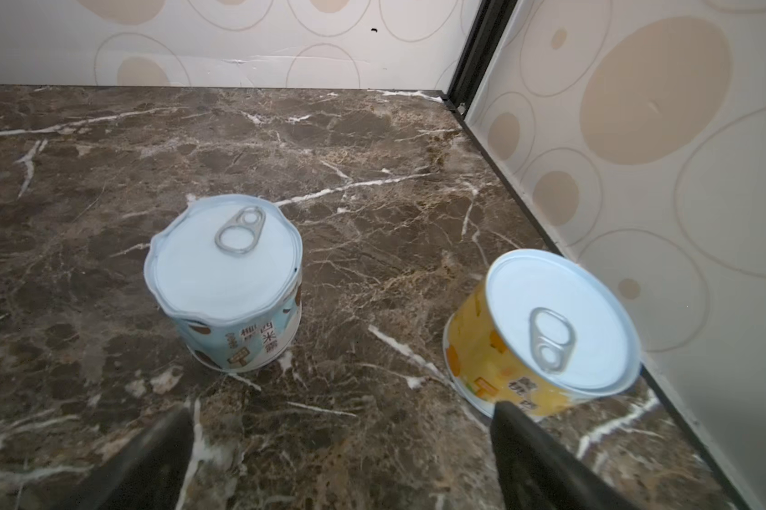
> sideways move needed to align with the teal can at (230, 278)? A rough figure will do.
left by 5 cm
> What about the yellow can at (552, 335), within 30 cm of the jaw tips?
yes
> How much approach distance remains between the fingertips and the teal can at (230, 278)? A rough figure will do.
around 7 cm
